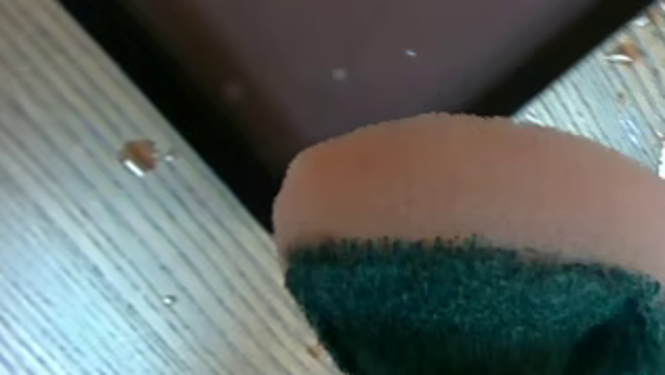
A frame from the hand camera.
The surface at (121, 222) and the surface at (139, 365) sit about 6 cm from each other.
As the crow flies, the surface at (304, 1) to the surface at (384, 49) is 3 cm.
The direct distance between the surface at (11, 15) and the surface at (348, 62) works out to 12 cm.
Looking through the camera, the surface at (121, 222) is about 28 cm away.
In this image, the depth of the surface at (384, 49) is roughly 25 cm.
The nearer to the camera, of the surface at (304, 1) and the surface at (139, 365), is the surface at (304, 1).
